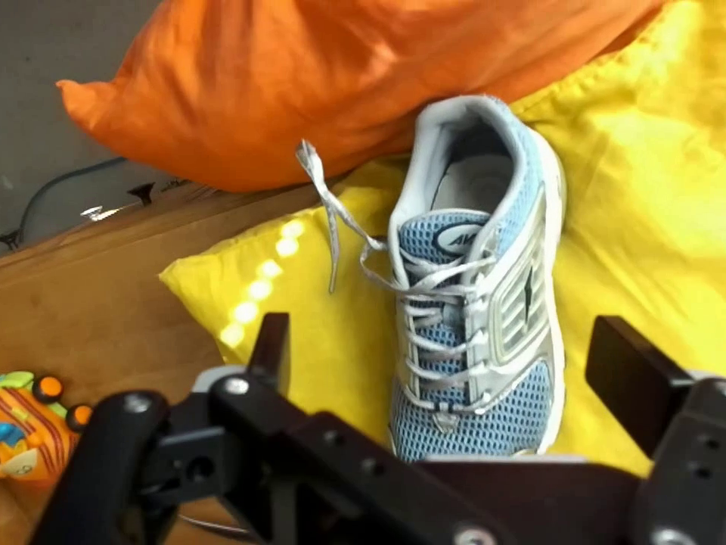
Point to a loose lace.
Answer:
[337,206]

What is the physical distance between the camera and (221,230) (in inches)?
18.26

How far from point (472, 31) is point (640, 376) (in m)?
0.20

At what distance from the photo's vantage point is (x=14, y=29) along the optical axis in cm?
119.2

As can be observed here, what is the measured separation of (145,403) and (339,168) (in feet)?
0.99

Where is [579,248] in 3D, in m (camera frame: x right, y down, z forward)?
(0.132, -0.015, 0.348)

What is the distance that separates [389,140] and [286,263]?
4.15 inches

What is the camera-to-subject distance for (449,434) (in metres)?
0.30

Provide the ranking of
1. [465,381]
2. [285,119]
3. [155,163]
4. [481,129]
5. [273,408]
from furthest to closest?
[155,163], [481,129], [285,119], [465,381], [273,408]

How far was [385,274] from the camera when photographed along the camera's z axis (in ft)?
1.17

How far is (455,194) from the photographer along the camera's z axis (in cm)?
35.7

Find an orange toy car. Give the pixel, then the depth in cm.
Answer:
(22, 432), 51.0 cm

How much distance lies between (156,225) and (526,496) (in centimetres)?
44.5

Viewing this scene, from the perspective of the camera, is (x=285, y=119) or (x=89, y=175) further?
(x=89, y=175)

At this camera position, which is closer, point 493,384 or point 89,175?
point 493,384

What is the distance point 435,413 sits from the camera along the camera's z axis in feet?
1.00

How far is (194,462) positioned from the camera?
0.11m

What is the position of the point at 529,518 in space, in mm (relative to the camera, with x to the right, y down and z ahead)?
(25, 37, 84)

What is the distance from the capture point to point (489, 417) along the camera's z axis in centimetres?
30.2
